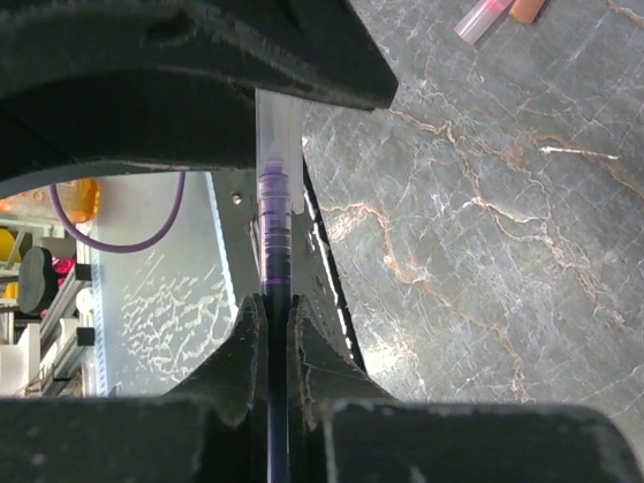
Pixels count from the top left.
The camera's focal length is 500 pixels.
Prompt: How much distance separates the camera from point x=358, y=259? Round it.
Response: Approximately 32 centimeters.

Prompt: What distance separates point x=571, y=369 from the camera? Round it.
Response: Approximately 22 centimeters.

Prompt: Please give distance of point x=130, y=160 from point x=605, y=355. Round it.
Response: Approximately 20 centimeters.

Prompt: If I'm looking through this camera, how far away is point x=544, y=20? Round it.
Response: Approximately 24 centimeters.

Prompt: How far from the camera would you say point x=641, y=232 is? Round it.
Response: Approximately 20 centimeters.

